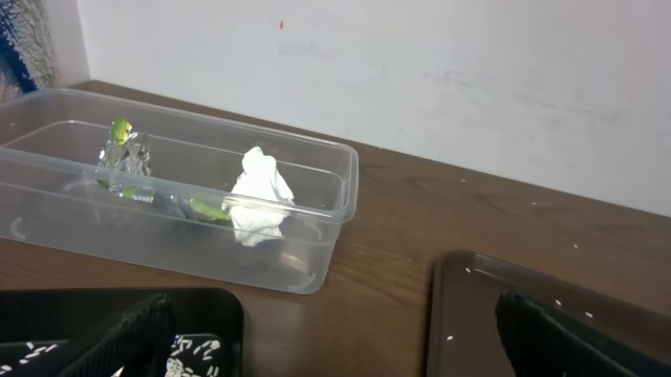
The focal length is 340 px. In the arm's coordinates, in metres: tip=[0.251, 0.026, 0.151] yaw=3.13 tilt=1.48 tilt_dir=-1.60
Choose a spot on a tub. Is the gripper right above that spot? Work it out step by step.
Tub: at (314, 246)
Where the gripper would land: below the image
Gap right in the image: about 0.003 m
Gap up in the image: about 0.142 m
Image right, in the arm's axes = (cos(yaw), sin(yaw)) = (cos(3.13), sin(3.13)) = (-1.000, 0.012)
Image up, in the arm's axes = (-sin(yaw), cos(yaw)) = (-0.012, -1.000)
Move = gap right * image right + gap up * image up = 0.003 * (-1.000, 0.012) + 0.142 * (-0.012, -1.000) = (-0.005, -0.142) m
Goal = tip + move = (0.251, 0.026) + (-0.005, -0.142) = (0.246, -0.116) m
Distance to move = sqrt((-0.005)^2 + (-0.142)^2) = 0.142 m
Lined up (within 0.02 m)? 0.142 >= 0.02, so no
